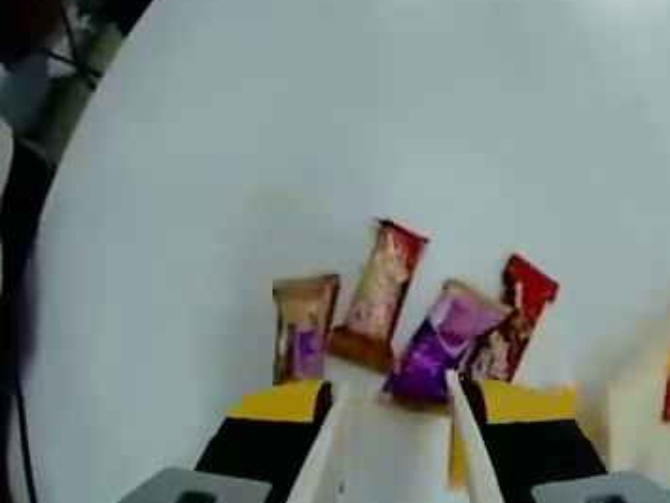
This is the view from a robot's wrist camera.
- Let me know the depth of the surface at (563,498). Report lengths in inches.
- Roughly 2 inches.
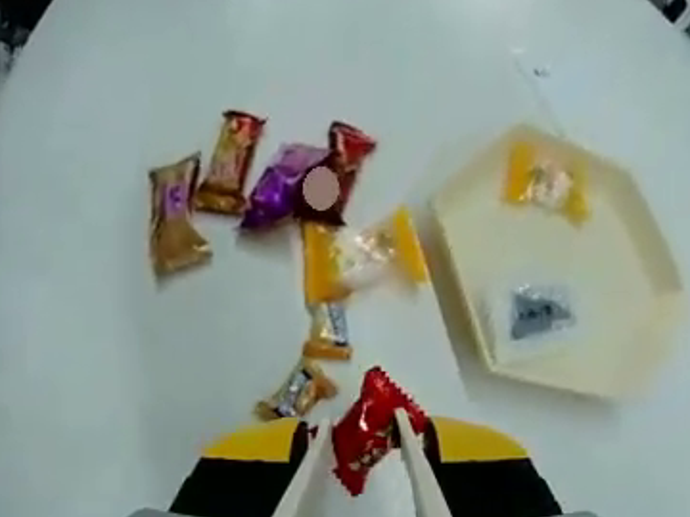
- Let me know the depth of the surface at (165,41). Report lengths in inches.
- Roughly 13 inches.
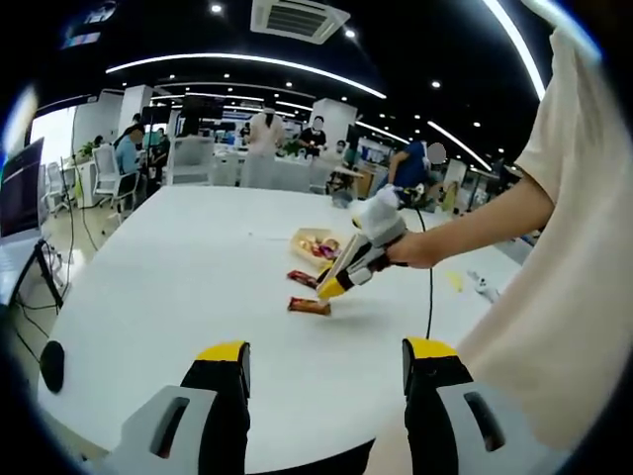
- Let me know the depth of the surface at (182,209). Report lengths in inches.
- Roughly 27 inches.
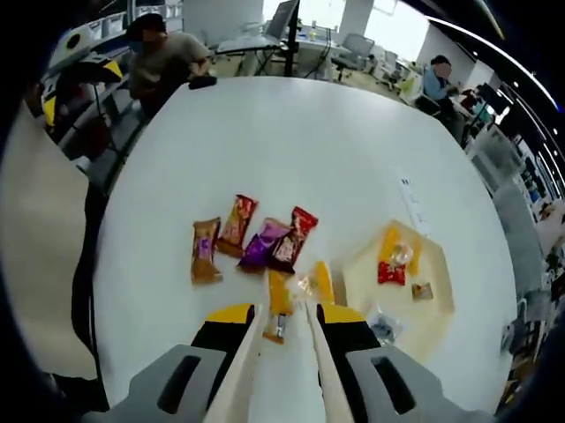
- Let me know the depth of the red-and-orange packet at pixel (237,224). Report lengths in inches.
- Roughly 9 inches.
